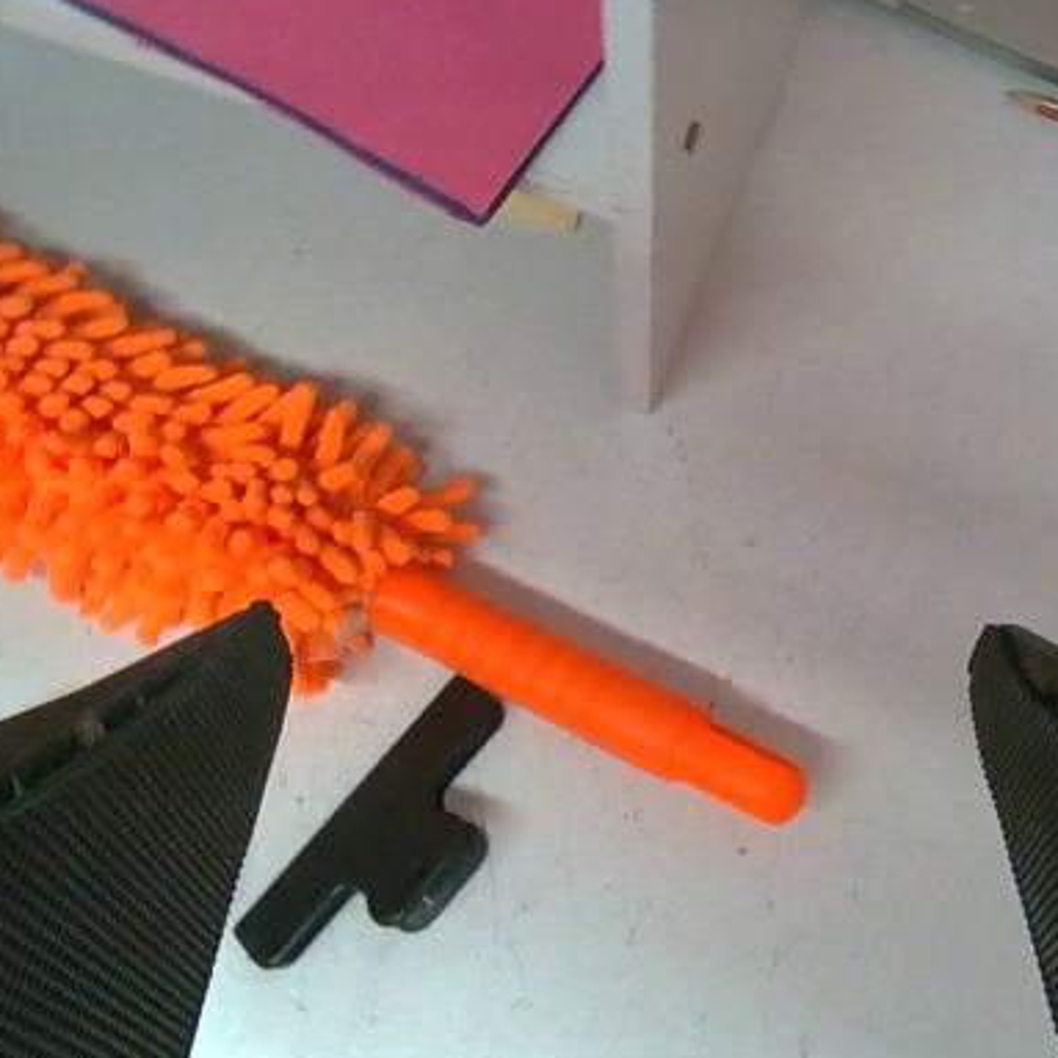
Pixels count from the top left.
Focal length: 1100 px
Looking at the picture, what's the actual width of the orange plastic handle at pixel (x=493, y=647)? [cm] 2cm
Camera-to-orange plastic handle at pixel (x=493, y=647) range? [cm] 32cm
How long is the orange plastic handle at pixel (x=493, y=647), as best you can tell? [cm] 14cm
